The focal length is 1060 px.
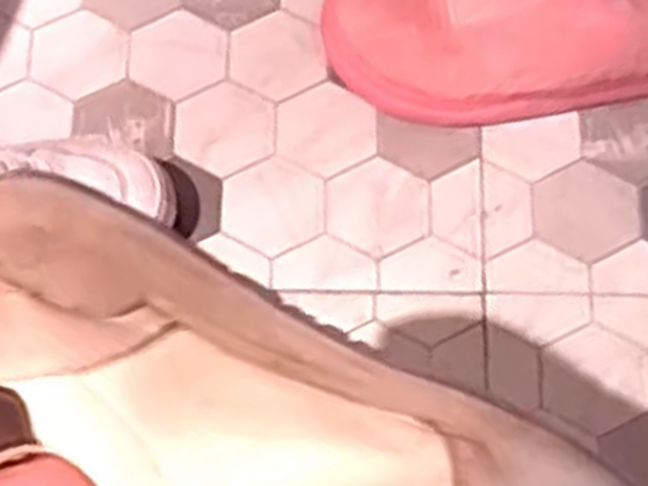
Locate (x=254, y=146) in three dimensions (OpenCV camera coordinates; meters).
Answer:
(-0.041, -0.056, 0.633)

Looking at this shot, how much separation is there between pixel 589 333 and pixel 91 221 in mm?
380

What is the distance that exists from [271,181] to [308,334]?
13.79 inches

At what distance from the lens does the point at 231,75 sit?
0.652 metres

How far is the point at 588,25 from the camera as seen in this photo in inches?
23.09

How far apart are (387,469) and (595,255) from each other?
0.384 metres

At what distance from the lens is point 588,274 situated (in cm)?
60.2

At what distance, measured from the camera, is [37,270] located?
26.9 cm

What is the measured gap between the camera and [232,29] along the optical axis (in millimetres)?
665

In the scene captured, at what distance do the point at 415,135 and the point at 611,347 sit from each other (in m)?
0.167

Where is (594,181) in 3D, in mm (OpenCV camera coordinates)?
(157, -35, 624)

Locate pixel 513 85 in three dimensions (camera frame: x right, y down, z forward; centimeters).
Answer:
(10.6, -8.7, 60.3)

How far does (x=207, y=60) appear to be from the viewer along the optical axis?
65.6cm

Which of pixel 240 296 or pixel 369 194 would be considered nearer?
pixel 240 296

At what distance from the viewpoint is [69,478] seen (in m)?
0.243

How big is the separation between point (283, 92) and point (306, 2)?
0.064 metres

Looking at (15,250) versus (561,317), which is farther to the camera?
(561,317)

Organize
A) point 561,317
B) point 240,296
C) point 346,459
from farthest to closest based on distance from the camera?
point 561,317 → point 240,296 → point 346,459

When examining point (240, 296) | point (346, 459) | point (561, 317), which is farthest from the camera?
point (561, 317)

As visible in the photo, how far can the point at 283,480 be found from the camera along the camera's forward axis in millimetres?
249

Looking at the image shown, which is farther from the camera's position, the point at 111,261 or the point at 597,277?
the point at 597,277

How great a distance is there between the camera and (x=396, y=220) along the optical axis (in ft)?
2.012

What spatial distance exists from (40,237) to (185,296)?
4.0 cm
